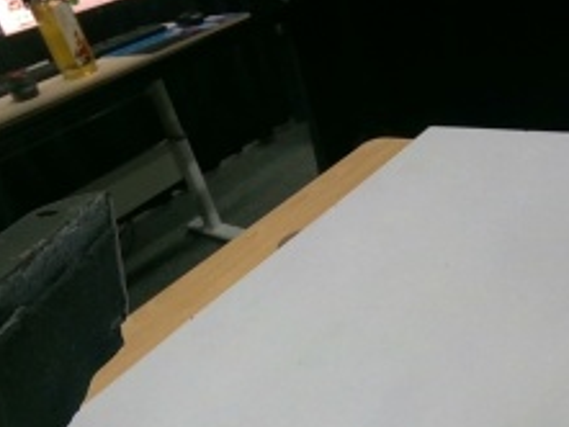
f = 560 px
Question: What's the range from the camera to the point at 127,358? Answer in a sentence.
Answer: The estimated depth of the point at 127,358 from the camera is 0.49 meters.

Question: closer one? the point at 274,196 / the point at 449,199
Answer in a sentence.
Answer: The point at 274,196 and the point at 449,199 differ in depth, and the closer of them is the point at 449,199.

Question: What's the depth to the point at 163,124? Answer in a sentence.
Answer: The camera is separated from the point at 163,124 by 1.90 meters.

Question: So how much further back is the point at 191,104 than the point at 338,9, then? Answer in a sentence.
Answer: In this image, the point at 191,104 is behind the point at 338,9 by roughly 1.13 meters.

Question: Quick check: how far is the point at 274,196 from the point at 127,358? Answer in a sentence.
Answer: The direct distance between the point at 274,196 and the point at 127,358 works out to 1.74 meters.

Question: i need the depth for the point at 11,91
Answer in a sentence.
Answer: Seen from the camera, the point at 11,91 lies at a depth of 1.32 meters.

